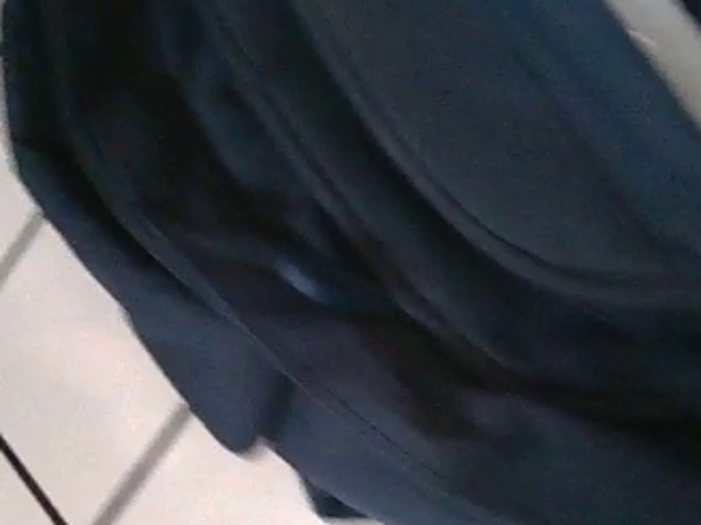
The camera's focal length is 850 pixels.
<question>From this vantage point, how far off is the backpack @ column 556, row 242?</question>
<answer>15.0 centimeters</answer>
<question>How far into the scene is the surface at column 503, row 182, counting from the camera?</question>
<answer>15.7 centimeters</answer>
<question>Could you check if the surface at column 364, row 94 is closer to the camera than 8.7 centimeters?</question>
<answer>no</answer>
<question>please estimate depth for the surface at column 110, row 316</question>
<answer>27.8 centimeters</answer>
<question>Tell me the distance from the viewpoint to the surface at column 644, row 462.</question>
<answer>14.2 centimeters</answer>
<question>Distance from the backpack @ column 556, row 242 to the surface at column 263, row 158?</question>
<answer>7.9 centimeters</answer>
